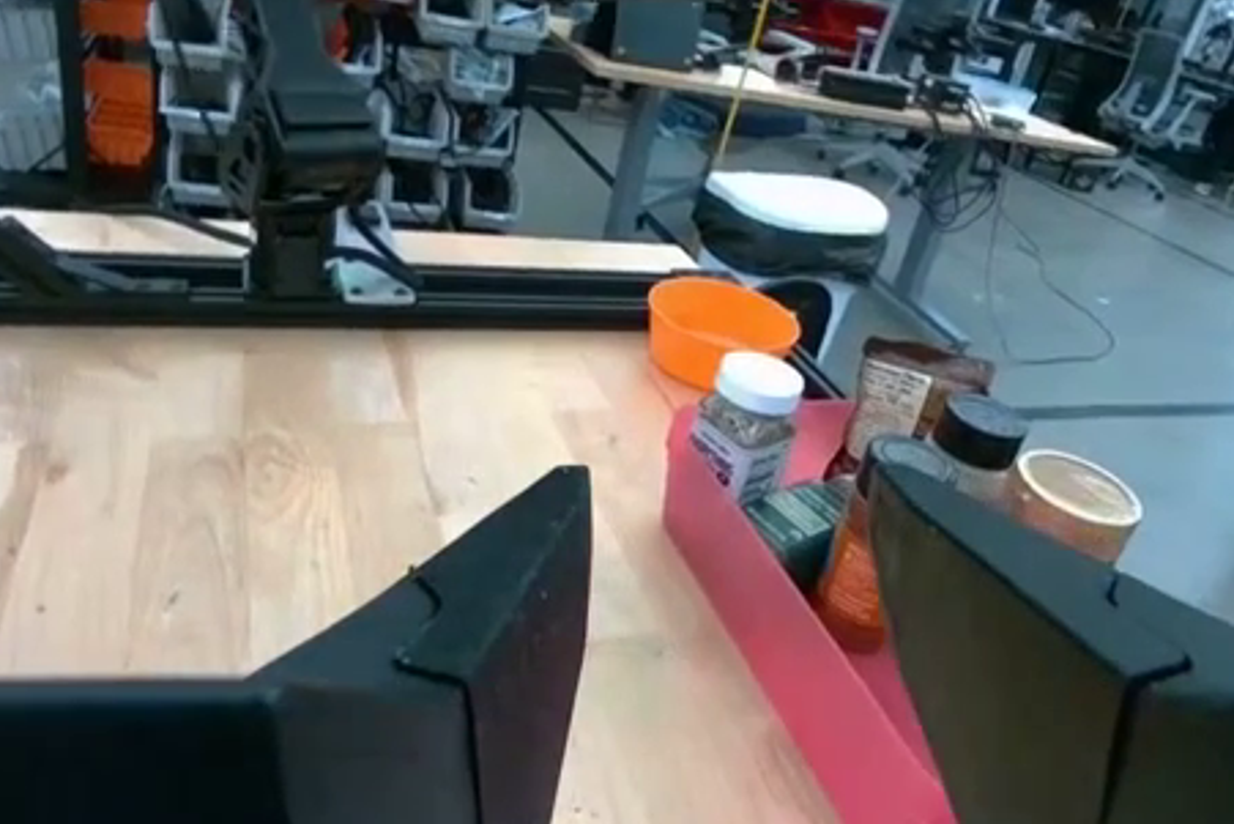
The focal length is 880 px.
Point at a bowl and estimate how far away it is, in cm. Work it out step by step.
Location: (712, 316)
Endpoints: (649, 333), (800, 333)
Size in the image = 800 − 649 = 151 px
True size ≈ 11.7 cm
Distance = focal length × true size ÷ size in the image = 880 × 11.7 ÷ 151 = 68.2 cm
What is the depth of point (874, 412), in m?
0.52
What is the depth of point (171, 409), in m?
0.51
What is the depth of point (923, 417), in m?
0.51
